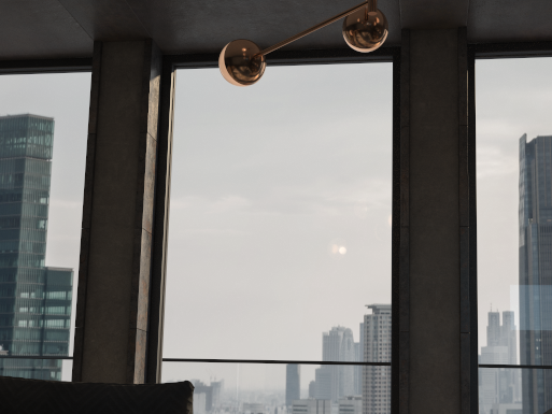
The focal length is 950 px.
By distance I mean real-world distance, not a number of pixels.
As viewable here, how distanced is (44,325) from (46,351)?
164 millimetres

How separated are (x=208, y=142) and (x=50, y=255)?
124 cm

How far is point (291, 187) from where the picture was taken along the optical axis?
590cm

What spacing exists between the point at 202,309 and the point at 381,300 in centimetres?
109

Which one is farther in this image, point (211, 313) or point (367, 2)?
point (211, 313)

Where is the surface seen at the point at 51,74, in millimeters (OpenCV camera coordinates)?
(-1490, -874, 6331)

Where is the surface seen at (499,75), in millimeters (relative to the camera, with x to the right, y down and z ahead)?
(1366, -799, 5849)

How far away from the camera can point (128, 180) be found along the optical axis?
5788mm

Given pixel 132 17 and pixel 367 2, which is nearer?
pixel 367 2

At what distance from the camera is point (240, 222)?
19.3ft

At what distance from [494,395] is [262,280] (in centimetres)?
153

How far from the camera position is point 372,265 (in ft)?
18.7

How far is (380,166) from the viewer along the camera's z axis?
5.84 m

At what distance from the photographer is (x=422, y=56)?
223 inches

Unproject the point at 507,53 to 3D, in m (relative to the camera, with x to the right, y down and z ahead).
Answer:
(1.41, -0.94, 5.85)

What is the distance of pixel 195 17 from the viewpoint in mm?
5626

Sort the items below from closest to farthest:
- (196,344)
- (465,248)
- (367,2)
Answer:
1. (367,2)
2. (465,248)
3. (196,344)

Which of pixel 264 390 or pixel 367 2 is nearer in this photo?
pixel 367 2

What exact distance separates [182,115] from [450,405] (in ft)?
8.11

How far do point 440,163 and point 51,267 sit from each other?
2.52 metres

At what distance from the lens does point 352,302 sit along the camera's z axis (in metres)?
5.68

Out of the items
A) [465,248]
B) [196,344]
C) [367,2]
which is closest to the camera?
[367,2]

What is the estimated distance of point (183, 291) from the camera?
230 inches
